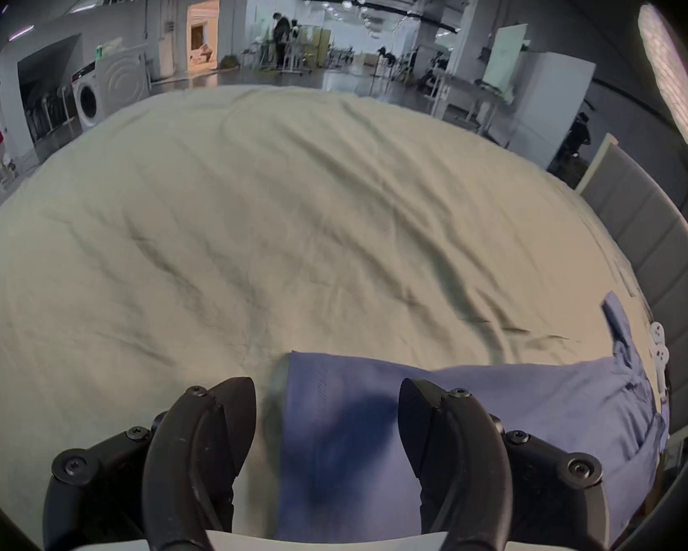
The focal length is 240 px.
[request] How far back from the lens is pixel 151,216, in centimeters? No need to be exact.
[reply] 16 centimeters
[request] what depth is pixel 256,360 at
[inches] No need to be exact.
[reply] 5 inches
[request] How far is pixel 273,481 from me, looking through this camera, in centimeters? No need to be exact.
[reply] 8 centimeters
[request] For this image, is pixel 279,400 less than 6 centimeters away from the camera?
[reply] no
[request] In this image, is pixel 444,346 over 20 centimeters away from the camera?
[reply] no
